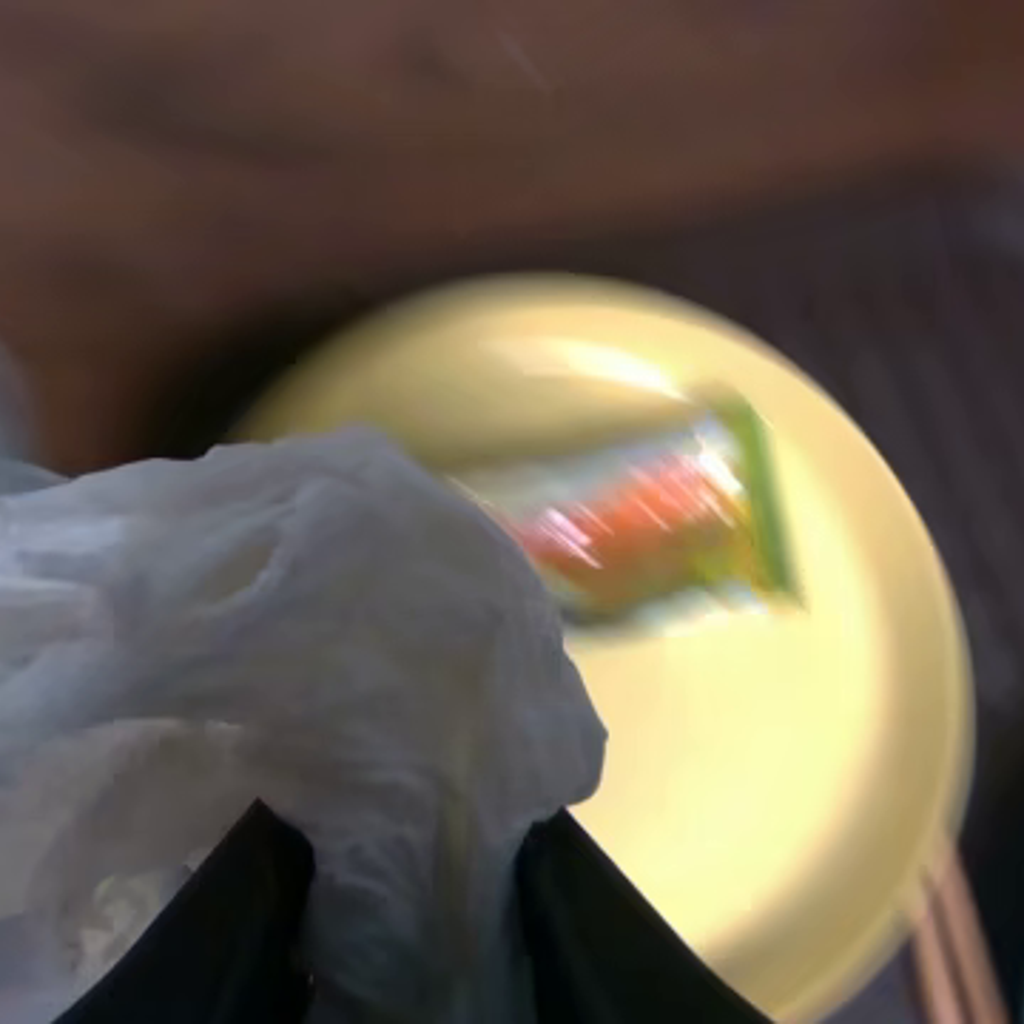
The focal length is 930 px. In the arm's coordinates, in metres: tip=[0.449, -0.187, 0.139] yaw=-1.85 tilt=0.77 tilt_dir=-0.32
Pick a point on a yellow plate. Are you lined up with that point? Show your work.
Yellow plate: pixel (769, 812)
Going straight down, the gripper lands at: (366, 823)
Error right in the image ≈ 0.100 m
Error up in the image ≈ 0.004 m
Image right, in the arm's axes = (cos(yaw), sin(yaw)) = (cos(-1.85), sin(-1.85)) = (-0.276, -0.961)
Image up, in the arm's axes = (-sin(yaw), cos(yaw)) = (0.961, -0.276)
Move = error right × image right + error up × image up = 0.100 × (-0.276, -0.961) + 0.004 × (0.961, -0.276) = (-0.024, -0.097) m
Target = tip + move = (0.449, -0.187) + (-0.024, -0.097) = (0.425, -0.284) m
Distance to move = √((-0.024)² + (-0.097)²) = 0.100 m
Lined up (within 0.02 m)? 0.100 ≥ 0.02, so no
